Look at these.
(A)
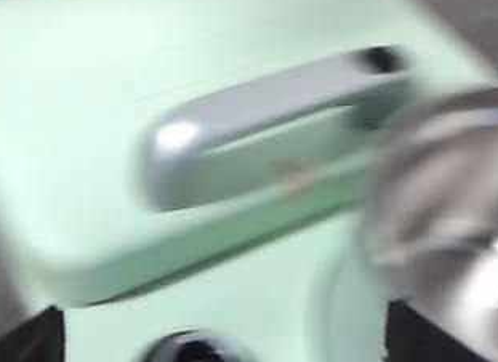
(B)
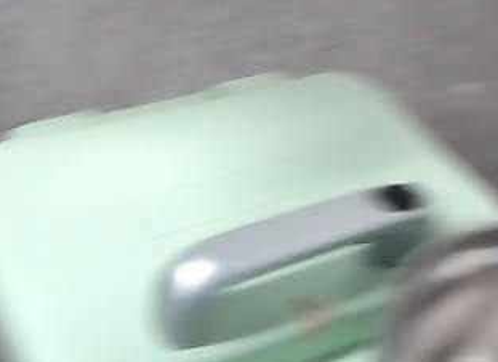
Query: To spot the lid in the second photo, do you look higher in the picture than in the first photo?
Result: no
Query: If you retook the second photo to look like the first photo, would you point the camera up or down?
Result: down
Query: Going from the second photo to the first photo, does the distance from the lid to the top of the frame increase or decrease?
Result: decrease
